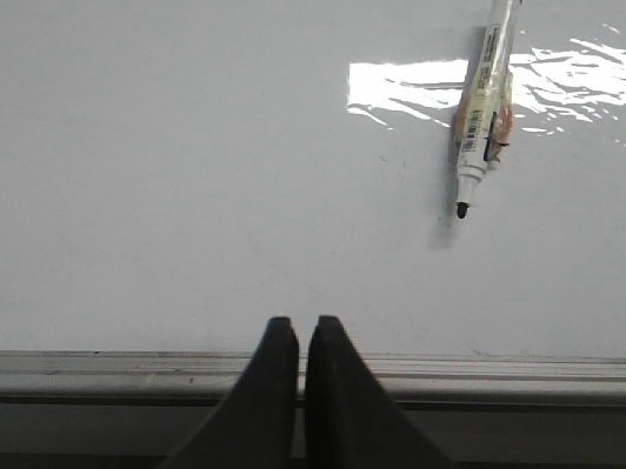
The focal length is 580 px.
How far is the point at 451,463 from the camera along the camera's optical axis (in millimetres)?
72

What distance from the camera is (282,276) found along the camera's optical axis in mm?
302

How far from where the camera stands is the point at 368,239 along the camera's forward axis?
30.6 centimetres

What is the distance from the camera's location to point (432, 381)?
0.949ft

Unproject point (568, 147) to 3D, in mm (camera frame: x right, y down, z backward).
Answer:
(140, -48, -320)

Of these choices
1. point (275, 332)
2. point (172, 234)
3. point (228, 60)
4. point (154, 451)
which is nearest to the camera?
point (275, 332)

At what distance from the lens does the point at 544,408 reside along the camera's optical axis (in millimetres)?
290

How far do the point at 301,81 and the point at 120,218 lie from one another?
12.7 centimetres

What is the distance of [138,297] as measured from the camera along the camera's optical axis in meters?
0.299

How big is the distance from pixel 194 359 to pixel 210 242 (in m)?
0.059

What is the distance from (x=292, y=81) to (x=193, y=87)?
57 millimetres

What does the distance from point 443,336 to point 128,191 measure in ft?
0.596

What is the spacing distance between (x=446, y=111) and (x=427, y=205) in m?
0.057

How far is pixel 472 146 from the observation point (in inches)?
11.48

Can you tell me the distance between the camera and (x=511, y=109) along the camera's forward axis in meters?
0.313

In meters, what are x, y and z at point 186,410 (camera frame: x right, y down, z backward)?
(-0.060, 0.083, -0.282)

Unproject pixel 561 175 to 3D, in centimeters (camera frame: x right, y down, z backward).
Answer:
(13.4, -3.2, -31.6)

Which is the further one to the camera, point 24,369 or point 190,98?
point 190,98

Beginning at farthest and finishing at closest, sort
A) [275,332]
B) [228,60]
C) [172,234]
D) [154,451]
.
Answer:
1. [228,60]
2. [172,234]
3. [154,451]
4. [275,332]

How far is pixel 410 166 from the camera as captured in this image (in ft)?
1.038

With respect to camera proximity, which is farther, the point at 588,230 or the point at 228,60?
the point at 228,60

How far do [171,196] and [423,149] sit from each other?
140 millimetres

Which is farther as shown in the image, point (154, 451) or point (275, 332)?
point (154, 451)
